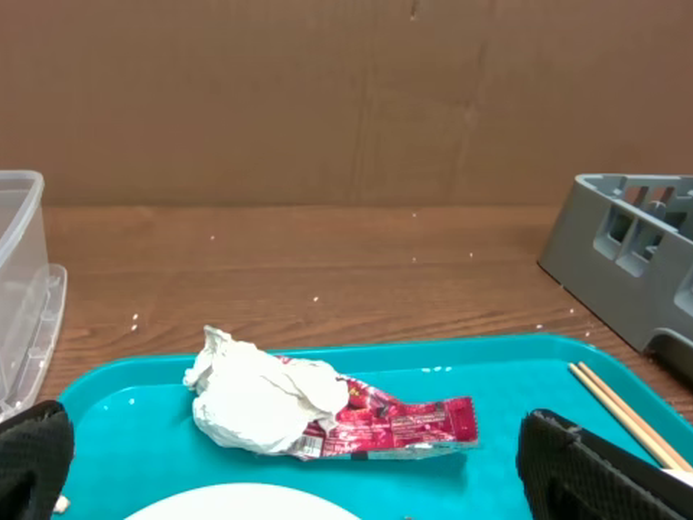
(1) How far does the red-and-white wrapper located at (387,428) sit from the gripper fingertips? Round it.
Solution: about 20 cm
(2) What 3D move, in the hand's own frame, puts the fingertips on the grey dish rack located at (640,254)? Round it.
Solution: 31 cm right, 10 cm down, 30 cm forward
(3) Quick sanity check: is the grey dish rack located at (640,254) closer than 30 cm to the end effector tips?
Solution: no
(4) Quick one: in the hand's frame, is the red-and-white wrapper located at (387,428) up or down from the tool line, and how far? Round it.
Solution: 14 cm down
